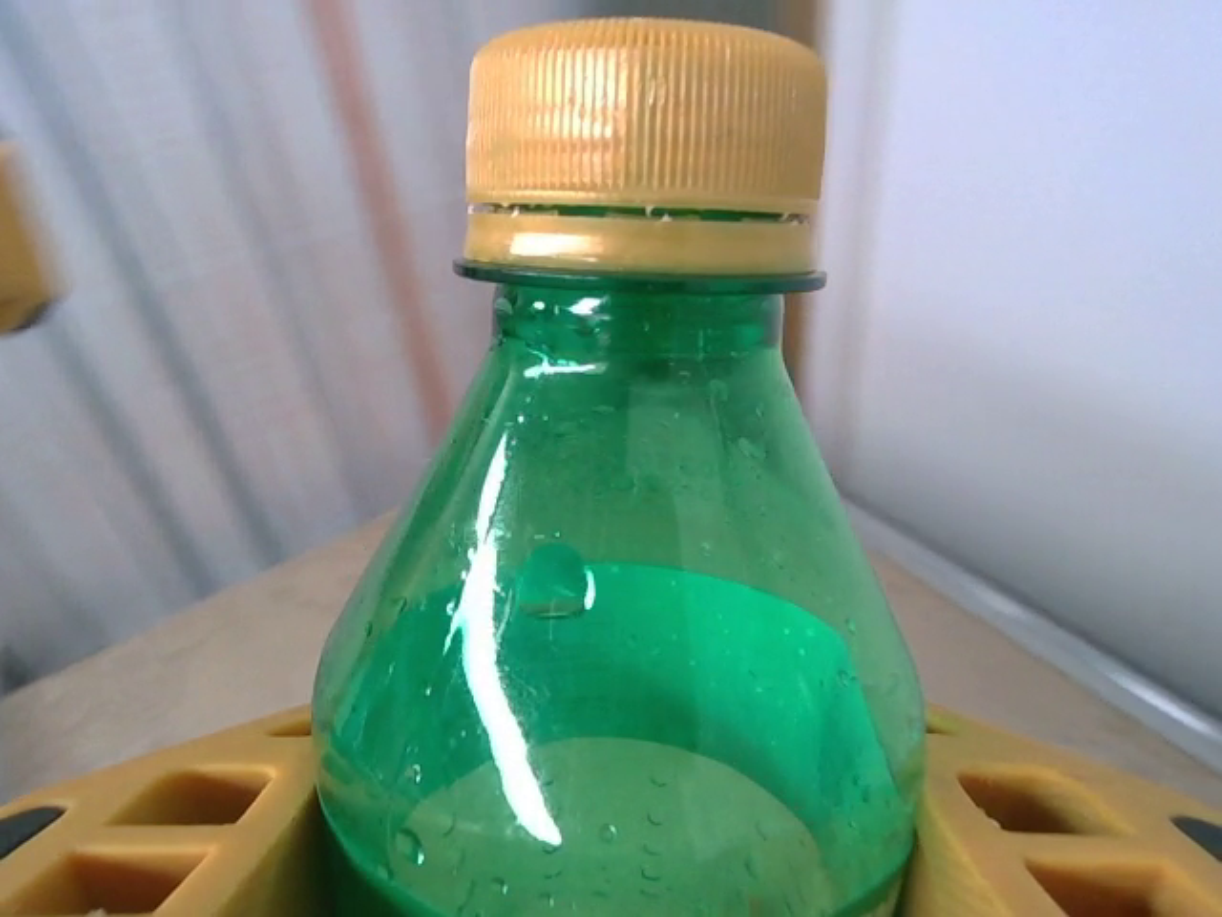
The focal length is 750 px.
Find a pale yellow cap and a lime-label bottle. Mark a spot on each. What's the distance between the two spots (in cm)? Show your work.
Pale yellow cap: pixel (655, 119), depth ~ 5.4 cm
Lime-label bottle: pixel (617, 686), depth ~ 5.5 cm
Gap in the image plane ~ 4.1 cm
Depth gap = 5.5 - 5.4 = 0.1 cm
Total distance = sqrt(gap in the image plane**2 + depth gap**2) = sqrt(4.1**2 + 0.1**2) = 4.1 cm
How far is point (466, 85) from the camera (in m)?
0.726
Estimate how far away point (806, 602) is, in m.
0.059
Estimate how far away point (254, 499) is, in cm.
79.0
